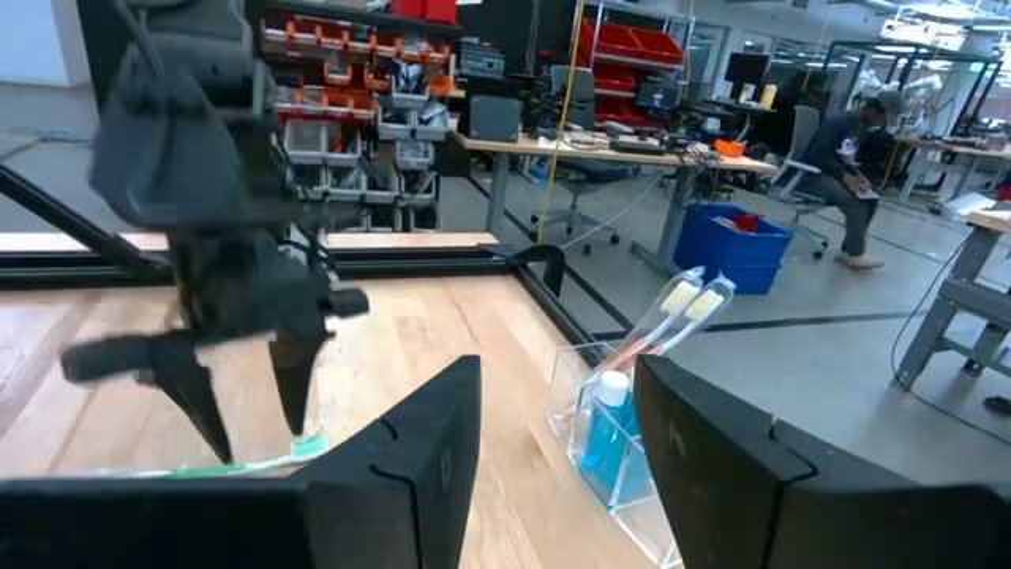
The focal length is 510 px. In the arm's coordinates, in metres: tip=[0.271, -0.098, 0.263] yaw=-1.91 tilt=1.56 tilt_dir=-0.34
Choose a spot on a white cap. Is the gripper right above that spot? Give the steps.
White cap: pixel (612, 389)
Going straight down, the gripper lands: below the picture
Offset right in the picture ≈ 0.093 m
Offset up in the picture ≈ 0.262 m
Picture right, in the arm's axes = (cos(yaw), sin(yaw)) = (cos(-1.91), sin(-1.91)) = (-0.333, -0.943)
Picture up, in the arm's axes = (-sin(yaw), cos(yaw)) = (0.943, -0.333)
Move = offset right × picture right + offset up × picture up = 0.093 × (-0.333, -0.943) + 0.262 × (0.943, -0.333) = (0.216, -0.175) m
Goal = tip + move = (0.271, -0.098) + (0.216, -0.175) = (0.487, -0.273) m
Length of the move = √(0.216² + (-0.175)²) = 0.278 m
Lined up (within 0.02 m)? 0.278 ≥ 0.02, so no
